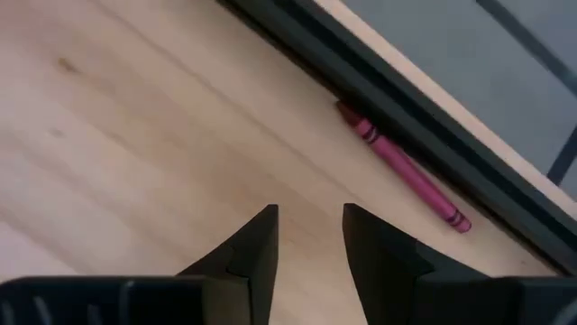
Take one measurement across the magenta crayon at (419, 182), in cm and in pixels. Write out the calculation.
True size ≈ 9.8 cm
Endpoints: (338, 101), (468, 231)
Apparent size = √((468 − 338)² + (231 − 101)²) = 184 px
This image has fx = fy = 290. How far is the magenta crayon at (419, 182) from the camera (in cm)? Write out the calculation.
Depth = focal length × true size ÷ apparent size = 290 × 9.8 ÷ 184 = 15.4 cm
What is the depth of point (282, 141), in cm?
14.4
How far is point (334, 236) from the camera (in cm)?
14.6
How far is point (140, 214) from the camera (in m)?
0.131
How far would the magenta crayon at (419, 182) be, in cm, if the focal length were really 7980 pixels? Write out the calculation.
Depth = focal length × true size ÷ apparent size = 7980 × 9.8 ÷ 184 = 425.0 cm
